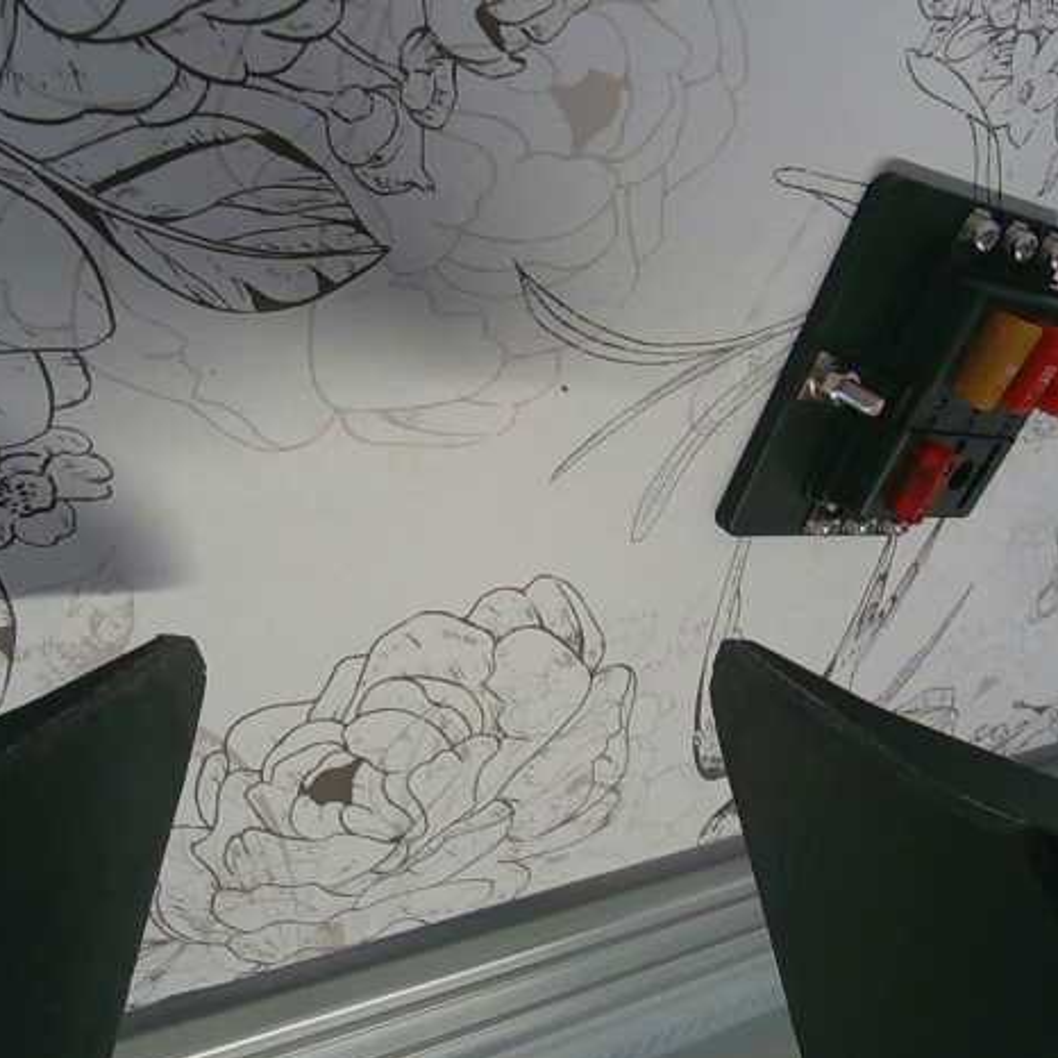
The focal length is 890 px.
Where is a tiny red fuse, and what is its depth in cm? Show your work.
Pixel: (931, 464)
Endpoints: (901, 519), (942, 443)
Apparent span = √((942 − 901)² + (519 − 443)²) = 86 px
True span ≈ 1.9 cm
Distance = focal length × true span / apparent span = 890 × 1.9 / 86 = 19.7 cm
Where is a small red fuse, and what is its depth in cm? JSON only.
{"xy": [1054, 350], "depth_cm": 18.9}
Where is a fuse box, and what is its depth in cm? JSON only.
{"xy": [943, 334], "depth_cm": 19.0}
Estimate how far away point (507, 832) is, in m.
0.259
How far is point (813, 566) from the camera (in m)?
0.250
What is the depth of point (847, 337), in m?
0.196
